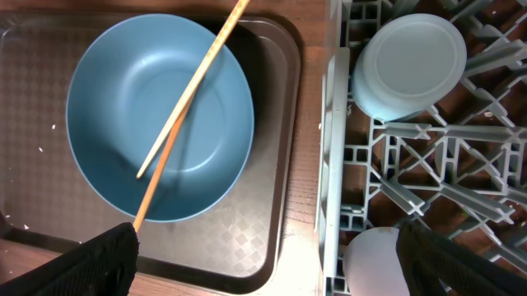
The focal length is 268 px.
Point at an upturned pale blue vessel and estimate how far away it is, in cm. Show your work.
Location: (409, 66)
Edge pixels: (375, 34), (439, 98)
Size in the image = sqrt((439 - 375)^2 + (98 - 34)^2) = 91 px
Real size: about 5.5 cm
Distance = focal length * real size / size in the image = 268 * 5.5 / 91 = 16.2 cm
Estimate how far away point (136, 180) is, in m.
0.31
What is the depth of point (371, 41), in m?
0.17
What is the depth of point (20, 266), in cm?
36.9
